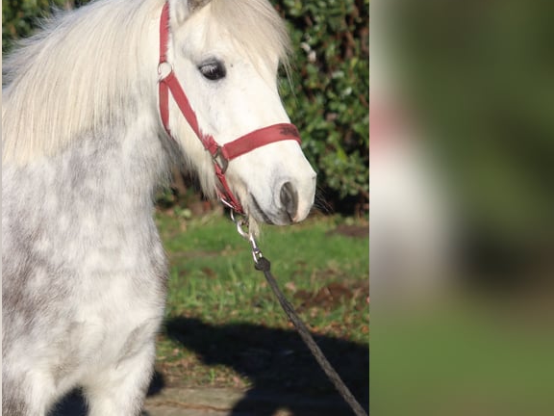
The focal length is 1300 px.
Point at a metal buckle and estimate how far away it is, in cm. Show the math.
Location: (247, 236)
Edges: (232, 211), (261, 258)
Span in the image = sqrt((261 - 232)**2 + (258 - 211)**2) = 55 px
Real span ~ 9.5 cm
Depth = focal length * real span / span in the image = 1300 * 9.5 / 55 = 224.5 cm
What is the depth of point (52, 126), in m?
2.34
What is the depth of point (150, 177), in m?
2.35
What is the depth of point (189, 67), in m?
2.25
